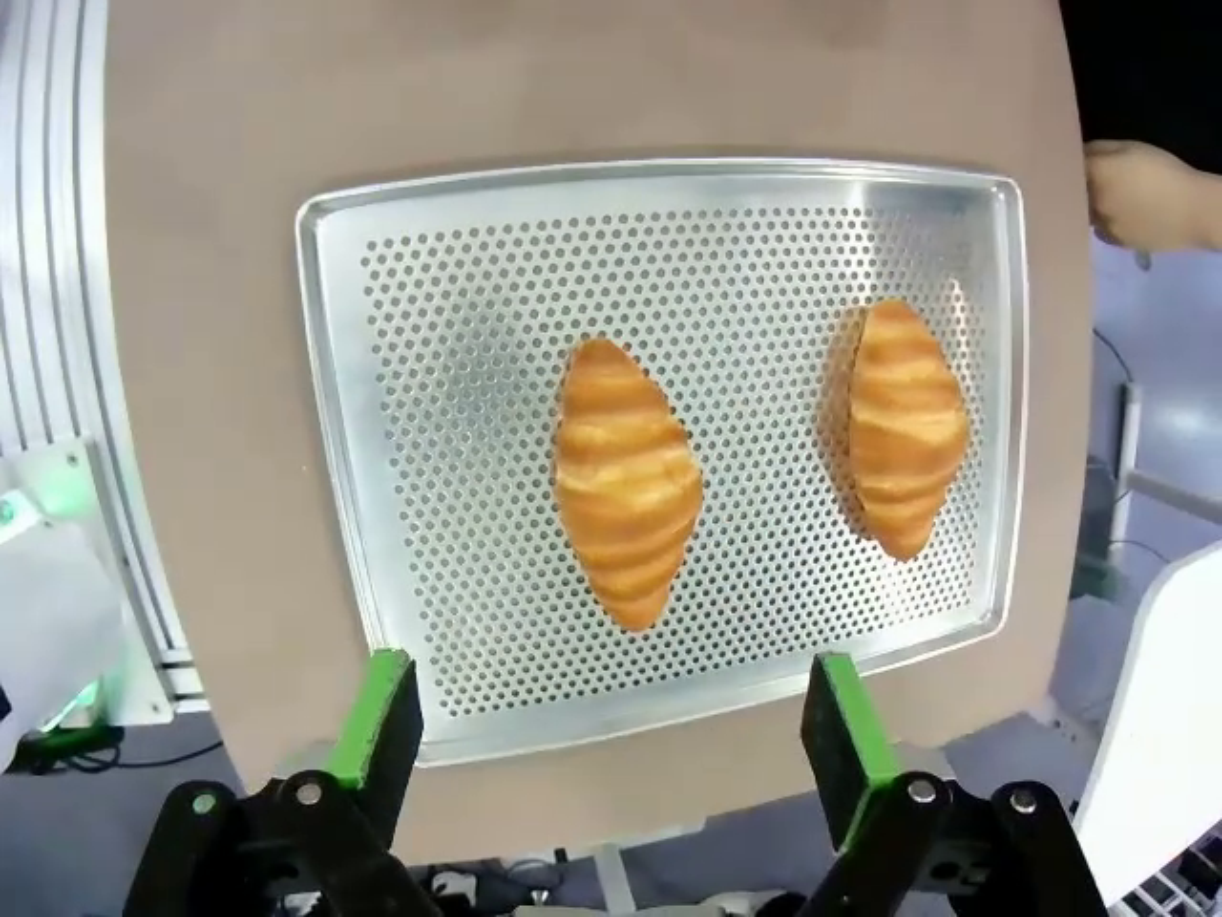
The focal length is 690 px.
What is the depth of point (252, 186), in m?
0.283
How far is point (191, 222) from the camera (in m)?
0.280
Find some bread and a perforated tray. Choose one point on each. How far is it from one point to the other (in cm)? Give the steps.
Bread: pixel (627, 482), depth ≈ 30.6 cm
Perforated tray: pixel (459, 247), depth ≈ 31.0 cm
Difference across the image ≈ 13.6 cm
Depth difference = 31.0 − 30.6 = 0.4 cm
Straight-line distance = √(difference across the image² + depth difference²) = √(13.6² + 0.4²) = 13.6 cm
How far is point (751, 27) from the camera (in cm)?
30.7
